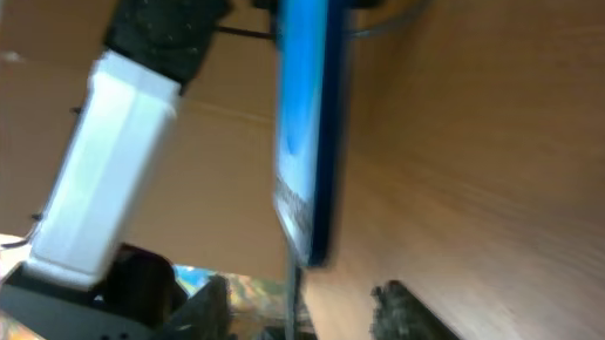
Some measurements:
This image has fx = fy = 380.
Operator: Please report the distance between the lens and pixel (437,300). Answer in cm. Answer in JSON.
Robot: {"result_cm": 43.0}
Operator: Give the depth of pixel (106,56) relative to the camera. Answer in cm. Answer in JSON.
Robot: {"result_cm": 24.9}
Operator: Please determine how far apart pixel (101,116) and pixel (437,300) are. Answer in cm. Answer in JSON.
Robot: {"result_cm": 38.3}
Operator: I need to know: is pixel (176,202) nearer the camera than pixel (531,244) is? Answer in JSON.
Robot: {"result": false}
